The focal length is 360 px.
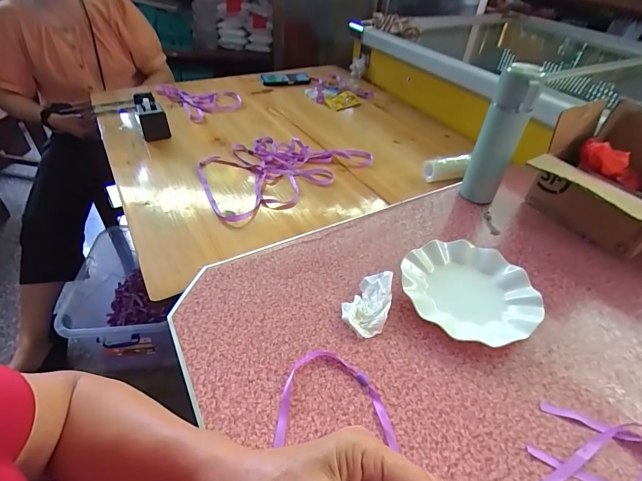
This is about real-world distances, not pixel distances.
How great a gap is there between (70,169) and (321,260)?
116.0 centimetres

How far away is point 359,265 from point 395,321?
0.367 ft

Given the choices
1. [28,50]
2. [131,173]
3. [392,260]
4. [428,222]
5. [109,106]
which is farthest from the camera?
[28,50]

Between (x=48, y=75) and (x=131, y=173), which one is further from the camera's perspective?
(x=48, y=75)

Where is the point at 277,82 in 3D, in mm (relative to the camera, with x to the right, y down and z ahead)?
(-143, -523, 1173)

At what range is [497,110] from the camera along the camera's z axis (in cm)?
57.4

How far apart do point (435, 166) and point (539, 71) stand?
259 mm

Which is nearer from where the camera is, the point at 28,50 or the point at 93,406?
the point at 93,406

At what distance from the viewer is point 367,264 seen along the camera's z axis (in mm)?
556

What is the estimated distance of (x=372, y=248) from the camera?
584mm

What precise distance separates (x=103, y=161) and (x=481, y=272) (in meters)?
1.252

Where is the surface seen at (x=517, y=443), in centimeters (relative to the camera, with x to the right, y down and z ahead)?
(20.6, 21.3, 37.3)

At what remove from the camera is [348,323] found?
468 mm

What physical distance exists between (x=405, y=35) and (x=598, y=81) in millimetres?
793

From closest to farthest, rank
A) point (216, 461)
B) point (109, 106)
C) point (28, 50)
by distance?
point (216, 461) → point (109, 106) → point (28, 50)

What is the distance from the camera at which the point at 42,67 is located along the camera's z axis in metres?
1.194

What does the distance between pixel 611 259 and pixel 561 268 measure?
96mm

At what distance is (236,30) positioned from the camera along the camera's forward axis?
85.00 inches

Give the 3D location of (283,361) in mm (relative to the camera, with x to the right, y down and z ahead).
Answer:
(-45, 146, 429)

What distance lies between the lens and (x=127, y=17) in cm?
127.4

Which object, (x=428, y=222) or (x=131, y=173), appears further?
(x=131, y=173)

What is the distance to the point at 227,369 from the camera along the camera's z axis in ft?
1.370

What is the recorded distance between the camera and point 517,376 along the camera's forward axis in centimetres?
42.5
